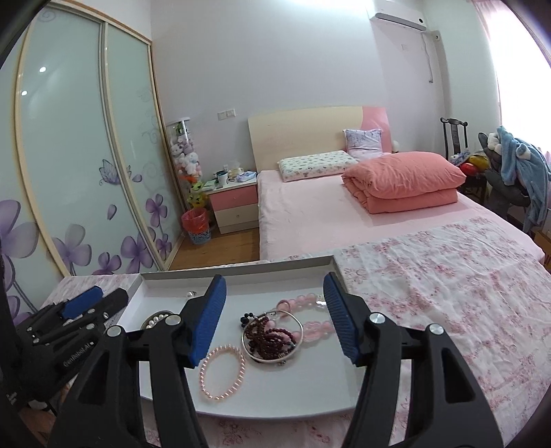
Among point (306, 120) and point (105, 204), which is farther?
point (306, 120)

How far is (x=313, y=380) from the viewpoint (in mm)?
166

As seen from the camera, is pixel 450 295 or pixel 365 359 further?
pixel 450 295

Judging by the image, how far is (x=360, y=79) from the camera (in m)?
1.765

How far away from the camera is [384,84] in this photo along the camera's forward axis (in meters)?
1.781

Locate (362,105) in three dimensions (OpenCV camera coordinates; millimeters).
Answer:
(942, -1266, 1893)

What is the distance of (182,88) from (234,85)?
1.813 ft

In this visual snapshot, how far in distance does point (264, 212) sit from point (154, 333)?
122.8 cm

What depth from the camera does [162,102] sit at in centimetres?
174.4

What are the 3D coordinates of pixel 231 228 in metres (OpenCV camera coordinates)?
(-0.426, 0.047, 2.038)

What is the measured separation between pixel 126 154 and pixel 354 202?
5.389 ft

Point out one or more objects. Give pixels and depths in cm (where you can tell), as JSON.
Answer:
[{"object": "floral cloth", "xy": [448, 293], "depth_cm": 21.0}, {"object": "pink bead bracelet", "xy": [310, 300]}, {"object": "silver bangle", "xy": [296, 324]}, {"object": "small pink pearl bracelet", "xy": [222, 372]}, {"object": "dark red bead bracelet", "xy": [272, 339]}]

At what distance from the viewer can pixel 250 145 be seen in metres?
2.047

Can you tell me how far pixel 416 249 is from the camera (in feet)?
1.020

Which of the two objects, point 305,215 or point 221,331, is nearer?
point 221,331

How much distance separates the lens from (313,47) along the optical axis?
1.601 m

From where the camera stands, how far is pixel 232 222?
2.007m

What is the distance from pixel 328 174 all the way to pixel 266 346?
5.381 ft
